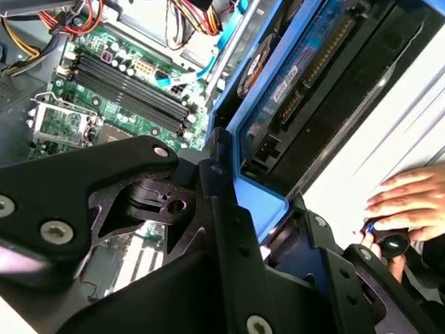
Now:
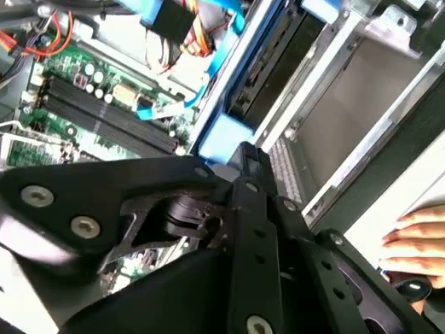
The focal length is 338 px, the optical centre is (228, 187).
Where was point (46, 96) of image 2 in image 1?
[76, 71]
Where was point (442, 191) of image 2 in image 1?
[419, 156]
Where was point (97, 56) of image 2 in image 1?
[121, 36]
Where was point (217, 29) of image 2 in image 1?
[223, 12]
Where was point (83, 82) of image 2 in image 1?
[109, 58]
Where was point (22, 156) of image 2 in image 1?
[52, 125]
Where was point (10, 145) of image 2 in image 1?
[45, 113]
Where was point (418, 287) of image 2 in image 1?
[398, 245]
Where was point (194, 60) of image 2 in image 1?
[205, 38]
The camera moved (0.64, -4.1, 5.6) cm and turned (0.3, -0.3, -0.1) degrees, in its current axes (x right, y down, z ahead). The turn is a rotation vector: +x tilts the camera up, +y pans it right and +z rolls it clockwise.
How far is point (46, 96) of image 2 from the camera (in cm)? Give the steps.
Match in image 1: (76, 71)
Lens distortion: small
With the camera's turn undone = (76, 71) rotated by (-0.3, 0.3, 0.1) degrees = (79, 73)
Parallax in x = 79 − 46 = 33 px
Pixels from centre = 79 − 228 = -149 px
Depth = (focal length × move right − pixels from centre × move ahead) ÷ parallax = (338 × 0.64 − (-149) × 5.6) ÷ 33 = (216.32 − (-834.4)) ÷ 33 = 1050.72 ÷ 33 = 31.8 cm
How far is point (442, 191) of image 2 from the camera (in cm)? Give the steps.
Match in image 1: (419, 156)
Lens distortion: small
With the camera's turn undone = (419, 156) rotated by (-0.3, 0.3, 0.1) degrees = (421, 158)
Parallax in y = 158 − 191 = -33 px
Pixels from centre = 158 − 187 = -29 px
Depth = (focal length × move down − pixels from centre × move ahead) ÷ parallax = (338 × (-4.1) − (-29) × 5.6) ÷ (-33) = (-1385.8 − (-162.4)) ÷ (-33) = -1223.4 ÷ (-33) = 37.1 cm
